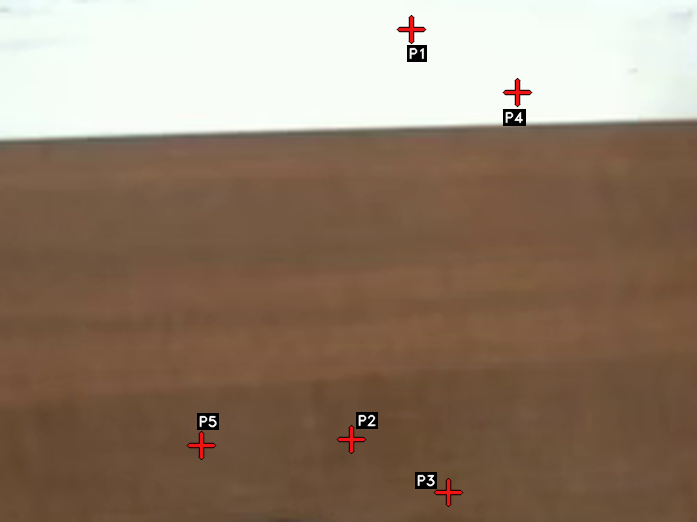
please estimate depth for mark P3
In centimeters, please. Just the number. 52.5
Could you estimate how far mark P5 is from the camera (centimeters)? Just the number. 49.9
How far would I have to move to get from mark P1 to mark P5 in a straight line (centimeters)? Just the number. 23.0
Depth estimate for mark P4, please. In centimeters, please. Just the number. 60.1
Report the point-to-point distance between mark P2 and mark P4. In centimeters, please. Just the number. 21.9
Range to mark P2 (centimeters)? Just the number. 52.3
